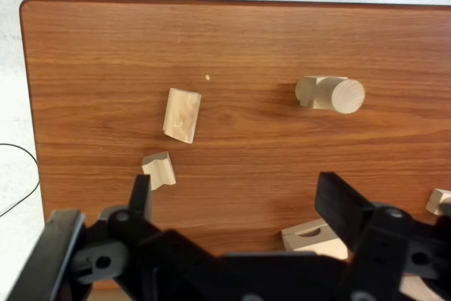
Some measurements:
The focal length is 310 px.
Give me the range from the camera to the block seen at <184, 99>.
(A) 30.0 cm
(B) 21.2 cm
A

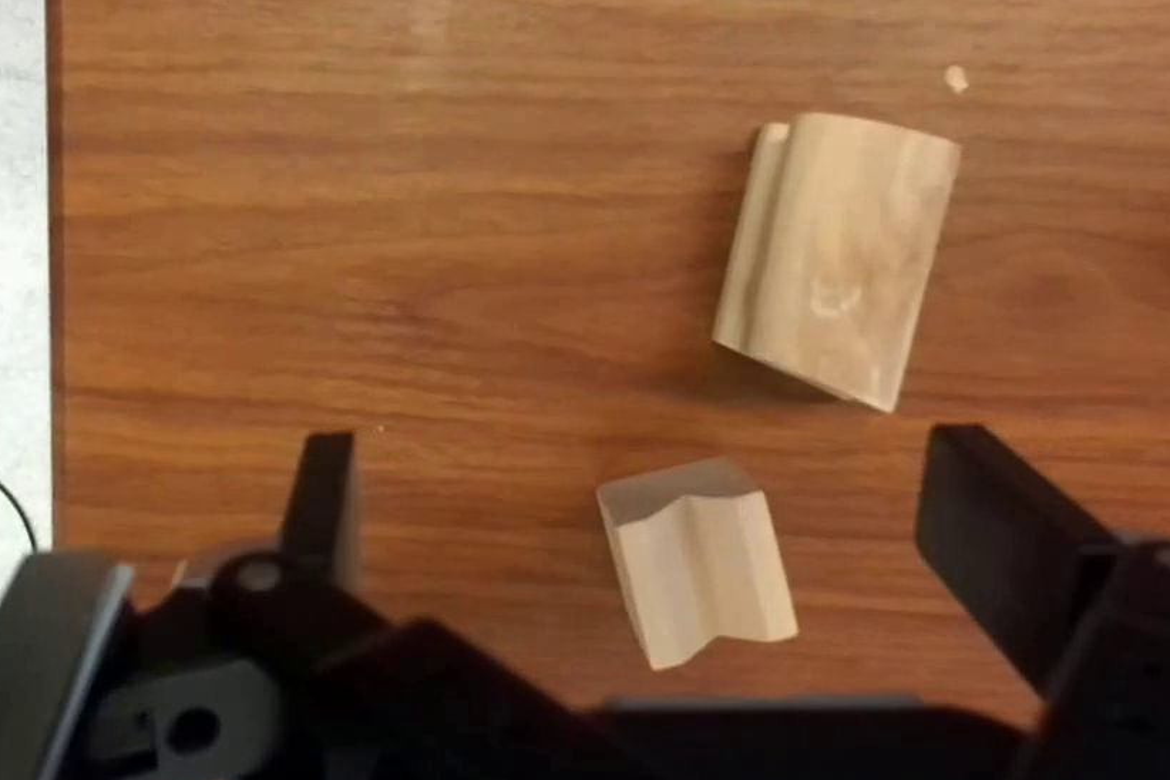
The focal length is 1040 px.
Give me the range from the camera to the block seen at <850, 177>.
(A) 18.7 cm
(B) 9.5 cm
A

